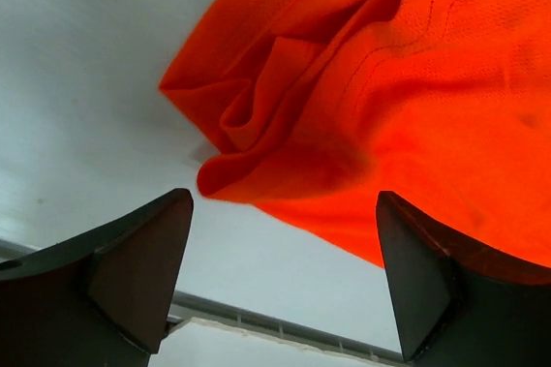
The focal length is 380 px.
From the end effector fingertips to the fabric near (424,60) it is 3.3 inches.
